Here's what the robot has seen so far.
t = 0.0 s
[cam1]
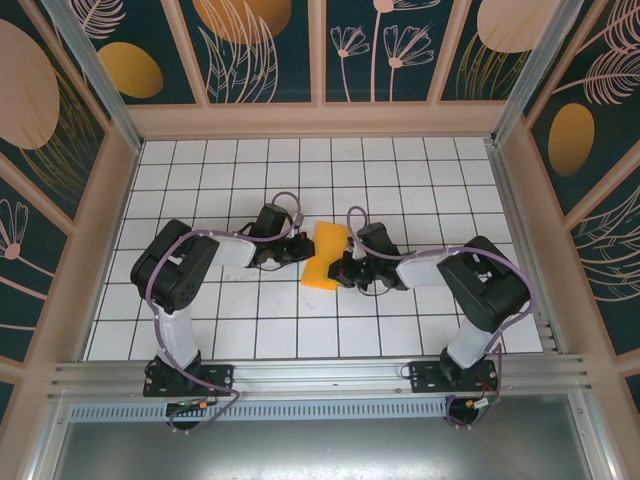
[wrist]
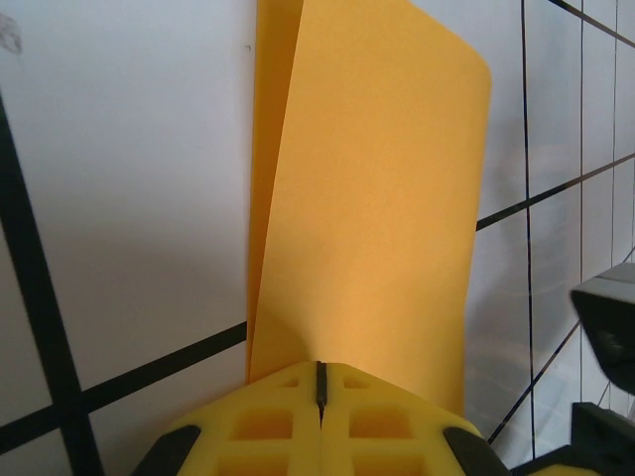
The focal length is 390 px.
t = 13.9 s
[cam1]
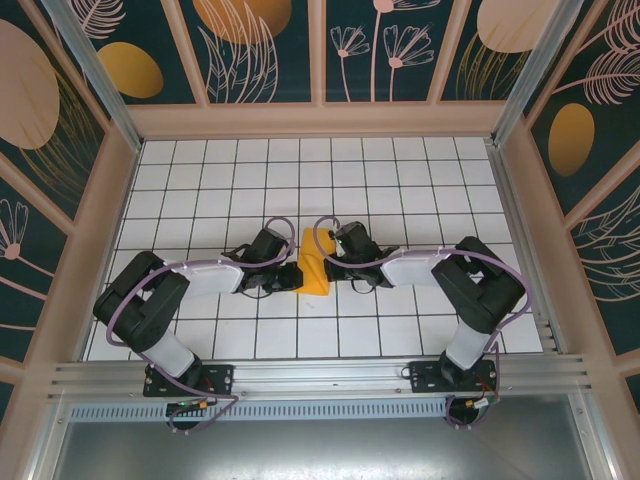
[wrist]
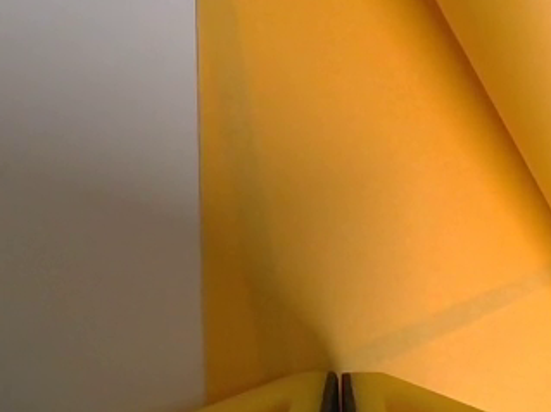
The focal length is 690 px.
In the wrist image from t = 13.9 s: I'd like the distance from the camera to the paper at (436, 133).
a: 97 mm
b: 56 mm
a
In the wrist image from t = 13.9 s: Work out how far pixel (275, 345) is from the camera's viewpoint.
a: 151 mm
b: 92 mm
b
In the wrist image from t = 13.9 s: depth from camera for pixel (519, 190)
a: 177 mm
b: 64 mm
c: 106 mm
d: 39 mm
c
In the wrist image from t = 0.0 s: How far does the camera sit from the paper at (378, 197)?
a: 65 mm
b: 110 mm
b
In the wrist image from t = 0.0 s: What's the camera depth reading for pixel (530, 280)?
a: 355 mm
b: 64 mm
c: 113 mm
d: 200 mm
d
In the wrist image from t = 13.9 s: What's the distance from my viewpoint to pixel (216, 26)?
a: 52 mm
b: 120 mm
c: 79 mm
c
